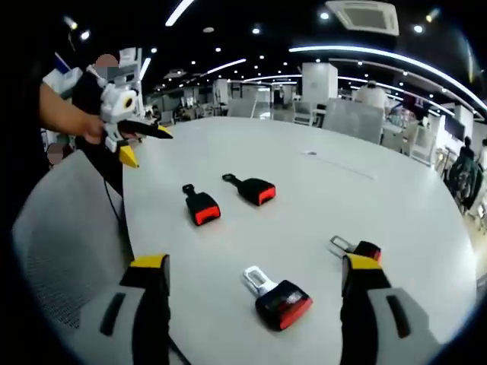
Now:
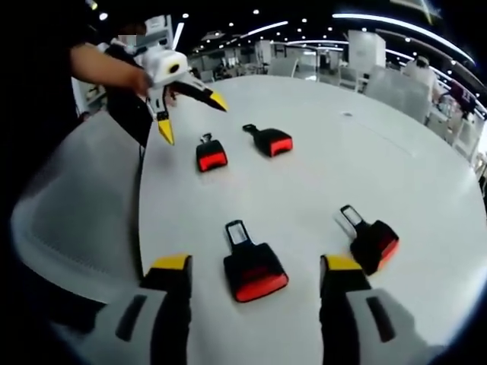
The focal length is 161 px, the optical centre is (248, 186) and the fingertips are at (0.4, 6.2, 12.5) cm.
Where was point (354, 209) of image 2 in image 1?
[341, 238]
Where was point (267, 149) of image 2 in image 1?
[254, 199]
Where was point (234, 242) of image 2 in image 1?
[257, 286]
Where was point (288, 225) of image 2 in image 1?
[293, 261]
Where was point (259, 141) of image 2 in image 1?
[243, 191]
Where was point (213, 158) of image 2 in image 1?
[207, 212]
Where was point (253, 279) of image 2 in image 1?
[286, 309]
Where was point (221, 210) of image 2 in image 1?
[229, 260]
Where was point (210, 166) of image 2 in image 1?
[205, 220]
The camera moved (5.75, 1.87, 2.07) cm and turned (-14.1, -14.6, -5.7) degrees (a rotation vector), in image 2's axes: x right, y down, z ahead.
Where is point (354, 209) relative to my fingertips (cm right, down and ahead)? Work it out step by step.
In image 1: (341, 238)
Lens distortion: significant, but it mostly cancels in the depth
Without the rotation = (341, 238) rotated by (14.1, 14.6, 5.7) degrees = (393, 215)
Parallax in x = 393 − 354 = 39 px
Pixels from centre = 393 − 248 = 145 px
Depth = (focal length × move right − pixels from centre × move ahead) / parallax = (161 × 5.75 − 145 × 2.07) / 39 = (925.75 − 300.15) / 39 = 625.6 / 39 = 16.0 cm
Right of the camera ≈ 12.6 cm
Down from the camera ≈ 2.7 cm
From the fingertips = (right, down, depth) − fingertips = (12.6, 2.7, 16.0) − (0.4, 6.2, 12.5) = (12.2, -3.5, 3.5) cm
Would closing now pinch that exact spot? no
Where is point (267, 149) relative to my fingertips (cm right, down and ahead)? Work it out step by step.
In image 1: (254, 199)
Lens distortion: small
Without the rotation = (254, 199) rotated by (14.1, 14.6, 5.7) degrees = (297, 161)
Parallax in x = 297 − 267 = 30 px
Pixels from centre = 297 − 248 = 49 px
Depth = (focal length × move right − pixels from centre × move ahead) / parallax = (161 × 5.75 − 49 × 2.07) / 30 = (925.75 − 101.43) / 30 = 824.32 / 30 = 27.5 cm
Right of the camera ≈ 3.3 cm
Down from the camera ≈ -6.5 cm
From the fingertips = (right, down, depth) − fingertips = (3.3, -6.5, 27.5) − (0.4, 6.2, 12.5) = (2.9, -12.7, 15.0) cm
Would closing now pinch that exact spot? no
